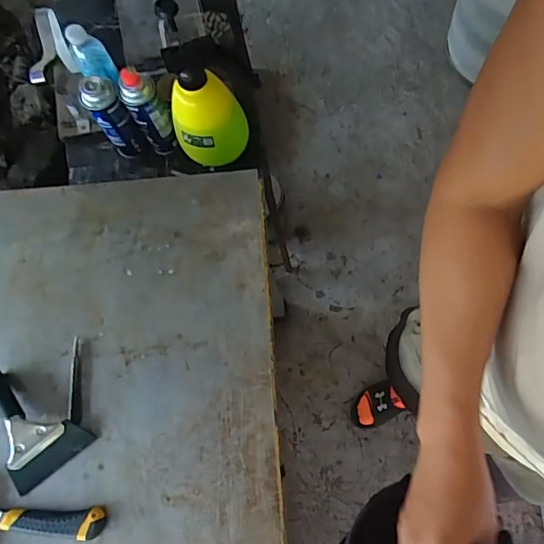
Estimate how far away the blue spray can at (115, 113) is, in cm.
90.6
